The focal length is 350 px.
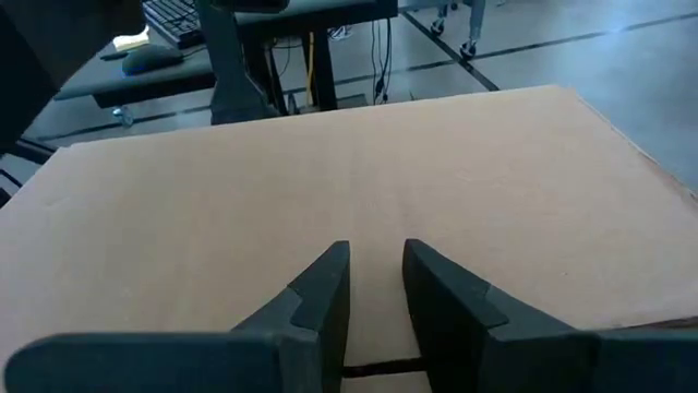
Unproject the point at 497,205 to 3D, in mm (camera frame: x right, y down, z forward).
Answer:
(51, 3, 119)

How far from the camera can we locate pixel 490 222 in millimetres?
115

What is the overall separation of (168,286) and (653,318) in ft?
0.45

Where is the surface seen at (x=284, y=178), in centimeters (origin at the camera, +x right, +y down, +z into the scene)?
(-2.5, -0.8, 14.0)

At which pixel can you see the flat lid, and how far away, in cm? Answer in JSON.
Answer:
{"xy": [360, 174], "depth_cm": 13.7}

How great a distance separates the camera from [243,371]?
35 mm

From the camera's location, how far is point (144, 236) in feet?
0.41

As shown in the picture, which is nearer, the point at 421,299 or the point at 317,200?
the point at 421,299

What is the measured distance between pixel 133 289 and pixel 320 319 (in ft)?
0.27

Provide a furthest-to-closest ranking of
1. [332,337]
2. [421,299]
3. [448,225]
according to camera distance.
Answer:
[448,225]
[421,299]
[332,337]

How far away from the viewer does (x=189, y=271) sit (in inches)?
4.45

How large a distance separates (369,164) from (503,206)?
5.2 centimetres

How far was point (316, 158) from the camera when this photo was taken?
14.6 cm

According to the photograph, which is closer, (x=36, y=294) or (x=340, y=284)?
(x=340, y=284)

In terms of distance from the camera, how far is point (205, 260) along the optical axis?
0.12 meters

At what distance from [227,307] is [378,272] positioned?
0.150 ft

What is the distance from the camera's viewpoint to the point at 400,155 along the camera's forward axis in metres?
0.14

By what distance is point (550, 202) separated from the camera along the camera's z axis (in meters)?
0.12
